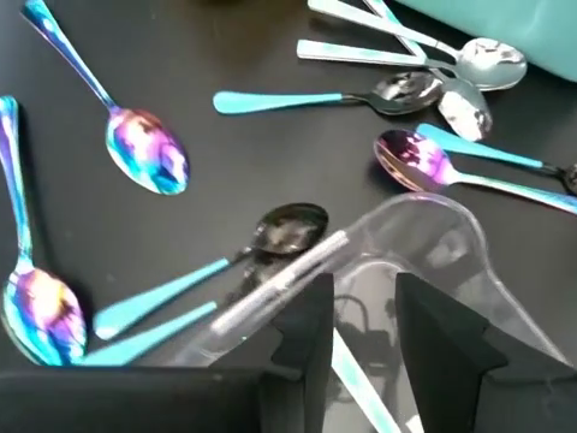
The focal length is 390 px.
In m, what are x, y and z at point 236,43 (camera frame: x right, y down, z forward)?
(-0.041, -0.138, 0.317)

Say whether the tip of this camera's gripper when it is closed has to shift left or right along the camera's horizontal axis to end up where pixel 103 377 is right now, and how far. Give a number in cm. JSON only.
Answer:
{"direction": "left", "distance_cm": 3.8}

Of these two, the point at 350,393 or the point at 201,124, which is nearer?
the point at 350,393

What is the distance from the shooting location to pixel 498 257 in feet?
0.86

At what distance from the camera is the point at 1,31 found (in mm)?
328

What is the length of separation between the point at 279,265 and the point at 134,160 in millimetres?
123

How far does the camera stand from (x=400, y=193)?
281 mm

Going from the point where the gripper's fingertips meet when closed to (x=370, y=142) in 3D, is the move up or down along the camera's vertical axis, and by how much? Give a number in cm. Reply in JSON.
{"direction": "up", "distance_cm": 7.6}

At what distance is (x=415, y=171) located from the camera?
0.26 metres

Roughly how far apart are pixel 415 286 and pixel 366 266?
0.18m

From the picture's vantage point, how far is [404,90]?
11.14 inches

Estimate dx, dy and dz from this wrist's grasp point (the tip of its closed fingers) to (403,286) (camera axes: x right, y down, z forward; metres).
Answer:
(0.008, -0.002, -0.012)

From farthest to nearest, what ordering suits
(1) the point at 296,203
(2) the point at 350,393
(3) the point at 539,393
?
(1) the point at 296,203 > (2) the point at 350,393 > (3) the point at 539,393

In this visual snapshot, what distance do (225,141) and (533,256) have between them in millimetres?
240

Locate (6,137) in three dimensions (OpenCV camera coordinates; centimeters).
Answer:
(-20.1, -5.6, 29.8)

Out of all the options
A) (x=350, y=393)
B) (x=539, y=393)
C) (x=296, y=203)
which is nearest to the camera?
(x=539, y=393)

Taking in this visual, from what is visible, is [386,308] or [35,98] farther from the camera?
[35,98]

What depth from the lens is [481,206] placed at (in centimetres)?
27.4

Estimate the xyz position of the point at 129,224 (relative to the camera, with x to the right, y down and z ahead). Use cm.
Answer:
(-11.0, 0.6, 28.3)

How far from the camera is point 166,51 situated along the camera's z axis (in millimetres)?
318

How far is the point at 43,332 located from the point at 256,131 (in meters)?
0.19

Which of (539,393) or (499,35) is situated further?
(499,35)

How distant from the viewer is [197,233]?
0.28 m

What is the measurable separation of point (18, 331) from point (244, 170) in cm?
17.4

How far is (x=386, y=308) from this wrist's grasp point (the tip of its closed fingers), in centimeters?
16.2

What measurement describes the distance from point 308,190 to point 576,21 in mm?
214

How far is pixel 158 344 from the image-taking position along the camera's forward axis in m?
0.26
